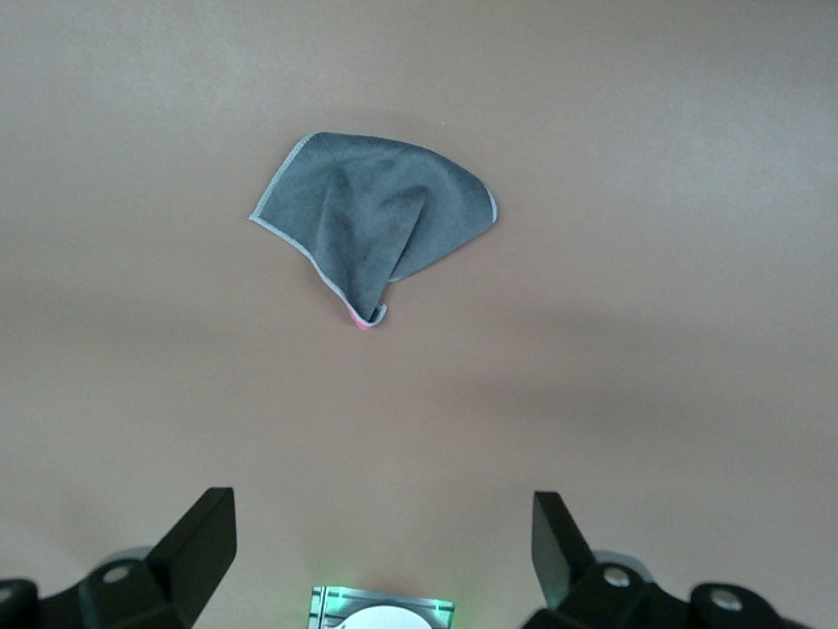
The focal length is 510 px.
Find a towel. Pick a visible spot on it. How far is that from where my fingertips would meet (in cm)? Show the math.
Where the fingertips would meet: at (388, 501), depth ≈ 16.4 cm
Towel: at (373, 231), depth ≈ 54.4 cm
Ahead = object depth − fingertip depth = 54.4 − 16.4 = 38.0 cm
Right of the fingertips ≈ -4.1 cm
Down from the fingertips ≈ -15.1 cm
Straight-line distance = √(ahead² + right² + down²) = √(38.0² + (-4.1)² + (-15.1)²) = 41.1 cm
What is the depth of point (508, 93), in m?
0.515
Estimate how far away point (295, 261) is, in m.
0.562
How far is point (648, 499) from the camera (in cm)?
65.2
